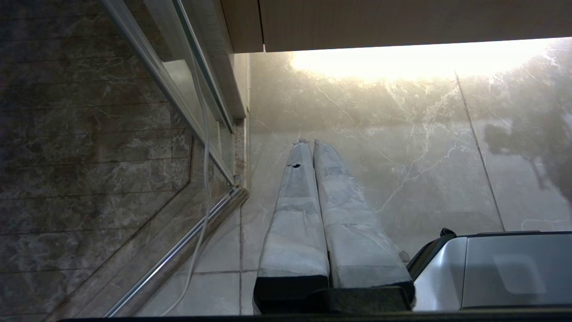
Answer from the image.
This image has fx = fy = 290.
How far does the spot at (25, 59) lie from the point of view of this shot in cm? A rough figure will do. Answer in a sentence. Answer: It's about 81 centimeters away.
How far is the spot at (78, 304) from where the picture was taken in cm? A rough figure will do. Tell me briefly. Answer: Roughly 58 centimeters from the viewpoint.
Report the depth value at the spot at (351, 25). In cm, please. A rough figure will do. Answer in a sentence. Answer: Its depth is about 52 centimeters.
Camera-to-spot at (220, 37) range in cm? A rough figure will do. Tell me briefly. Answer: Somewhere near 46 centimeters.
Distance from camera to the spot at (49, 124) minus distance to the spot at (421, 21): what is it in cm? A rough figure will do. Answer in a sentence. Answer: My estimate is 22 centimeters.
Looking at this photo, what's the depth of the spot at (33, 119) in cm? A rough figure will do. Answer in a sentence. Answer: The depth is 74 centimeters.
